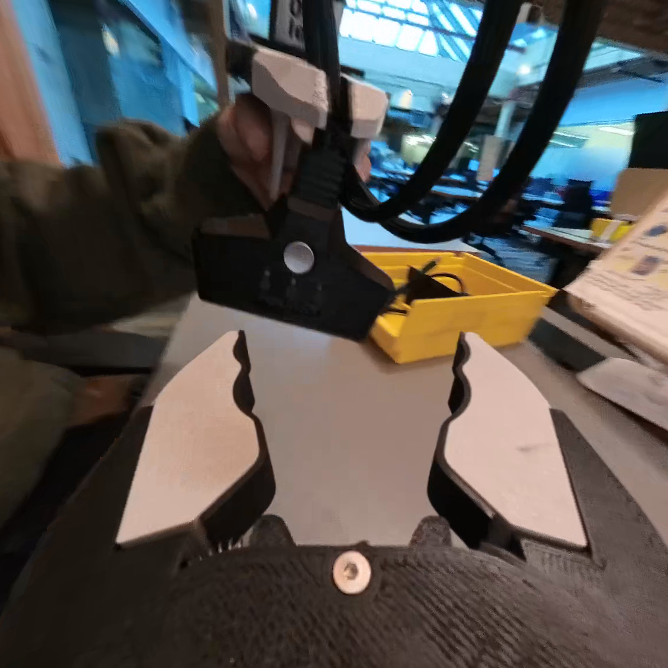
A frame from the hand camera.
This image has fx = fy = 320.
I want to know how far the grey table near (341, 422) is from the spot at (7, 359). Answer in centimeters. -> Best guess: 30.2 cm.
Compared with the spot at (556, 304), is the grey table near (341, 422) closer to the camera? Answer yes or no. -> Yes.
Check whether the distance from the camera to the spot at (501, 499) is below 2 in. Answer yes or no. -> No.
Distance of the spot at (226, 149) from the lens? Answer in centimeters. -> Depth: 22.7 cm.
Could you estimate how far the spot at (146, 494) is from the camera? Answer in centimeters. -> The camera is 6.6 cm from the spot at (146, 494).
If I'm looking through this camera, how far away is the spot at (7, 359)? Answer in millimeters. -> Somewhere near 291 mm.
